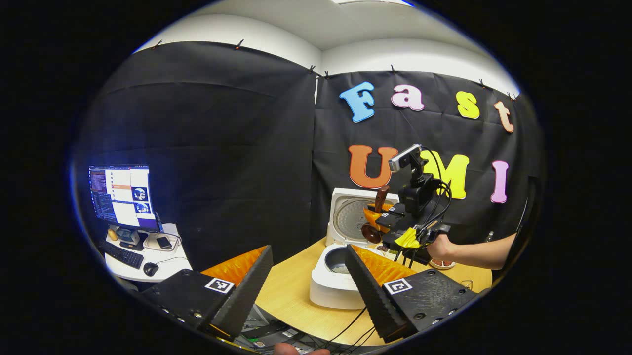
Tell me how far into the scene the raised lid @ 352,212 sits, measured from the camera. I need it in cm. 48
Of point 227,167 and point 359,116, is the latter farther from the camera? Yes
Could you estimate how far the rice cooker @ 336,276 is from the camera, in cm? 31
Between the rice cooker @ 336,276 and point 358,211, what's the distance, in cm? 24
Need to know the nearer one: point 328,204 or point 358,211. point 358,211
what's the gap in depth from point 362,197 to point 325,143
I need it in cm. 54
Kindly provide the distance between point 227,167 and the raised lid @ 352,212. I need it in cm. 60
